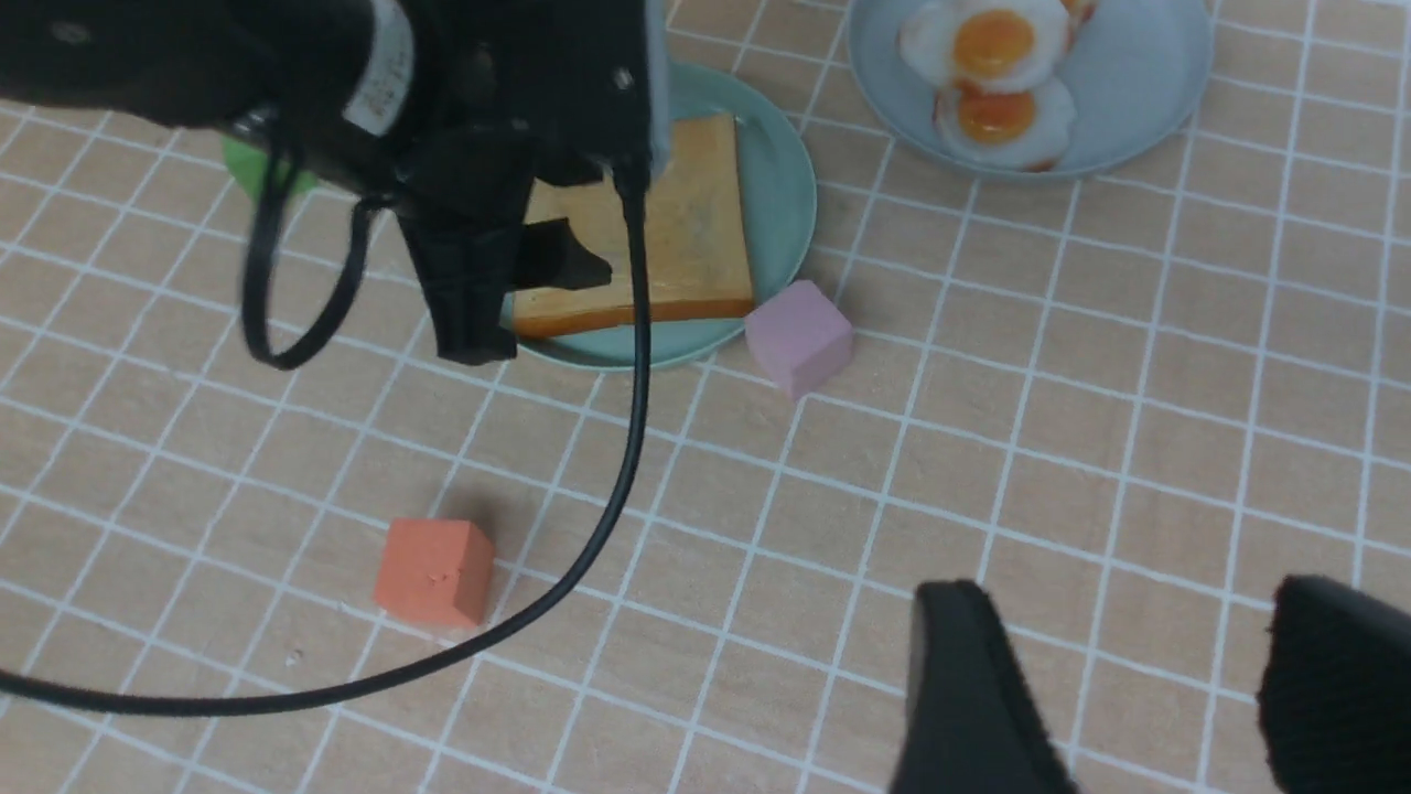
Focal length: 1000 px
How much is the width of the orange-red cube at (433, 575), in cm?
4.7 centimeters

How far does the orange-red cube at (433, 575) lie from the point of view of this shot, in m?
0.410 meters

